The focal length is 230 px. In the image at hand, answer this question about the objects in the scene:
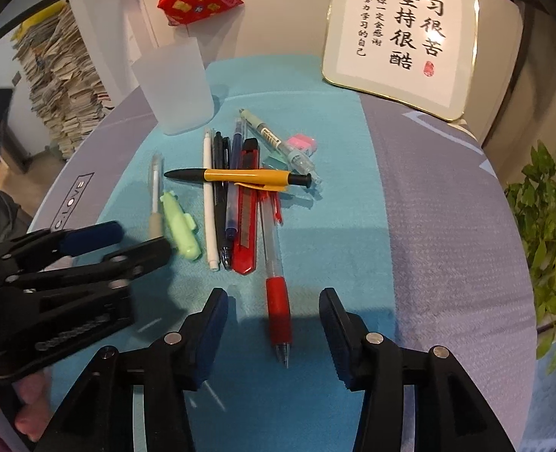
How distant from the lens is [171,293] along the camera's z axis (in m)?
0.134

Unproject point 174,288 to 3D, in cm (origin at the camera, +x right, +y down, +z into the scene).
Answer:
(-6.6, 4.0, 13.6)

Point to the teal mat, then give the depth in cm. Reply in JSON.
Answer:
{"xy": [315, 239], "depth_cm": 14.7}

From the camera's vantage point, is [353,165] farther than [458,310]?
Yes

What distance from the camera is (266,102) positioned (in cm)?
24.5

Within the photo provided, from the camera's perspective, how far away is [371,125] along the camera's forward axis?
8.17 inches

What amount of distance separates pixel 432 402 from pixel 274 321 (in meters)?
0.088

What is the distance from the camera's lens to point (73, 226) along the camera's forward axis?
17.8 cm

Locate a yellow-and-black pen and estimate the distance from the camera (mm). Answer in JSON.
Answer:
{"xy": [246, 177], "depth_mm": 155}

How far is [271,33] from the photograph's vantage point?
1.488ft

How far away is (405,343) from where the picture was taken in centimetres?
10.5

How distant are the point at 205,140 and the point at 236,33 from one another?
50.3 centimetres

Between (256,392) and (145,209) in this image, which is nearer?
(256,392)

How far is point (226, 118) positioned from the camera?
0.235 m

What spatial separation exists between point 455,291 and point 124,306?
0.597ft

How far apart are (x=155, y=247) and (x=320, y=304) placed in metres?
0.101

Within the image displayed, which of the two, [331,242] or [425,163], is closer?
[331,242]

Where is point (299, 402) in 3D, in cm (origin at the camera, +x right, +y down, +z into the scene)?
(1.1, 9.1, 9.6)

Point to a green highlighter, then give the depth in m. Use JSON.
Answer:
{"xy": [180, 228], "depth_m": 0.149}

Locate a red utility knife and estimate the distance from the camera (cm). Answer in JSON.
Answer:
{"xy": [246, 217], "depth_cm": 15.5}

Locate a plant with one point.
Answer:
[550, 220]

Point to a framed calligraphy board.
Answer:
[402,38]

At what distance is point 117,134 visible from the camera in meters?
0.260
